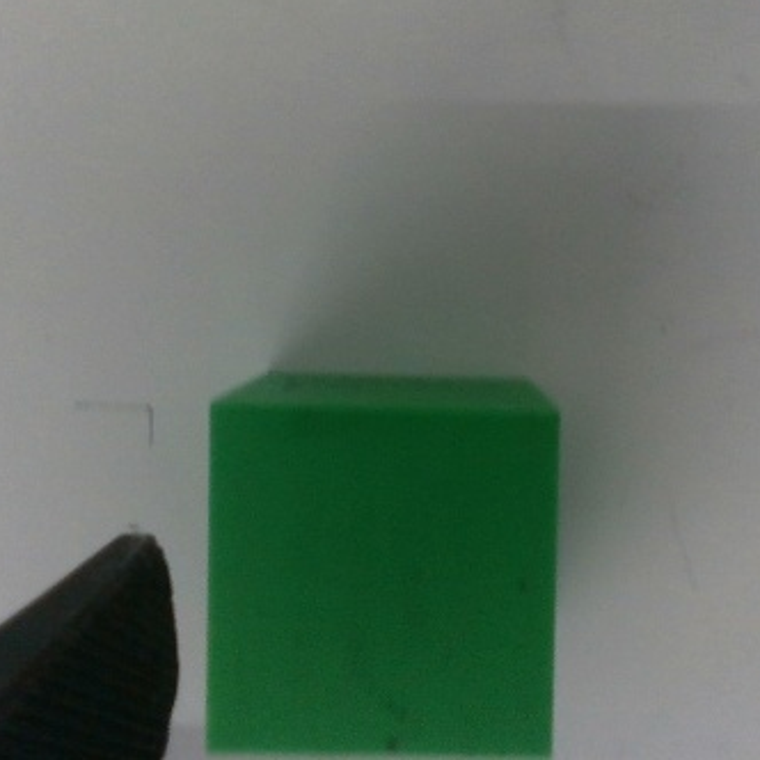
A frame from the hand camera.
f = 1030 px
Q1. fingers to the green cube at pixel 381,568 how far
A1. approx. 1.2 inches

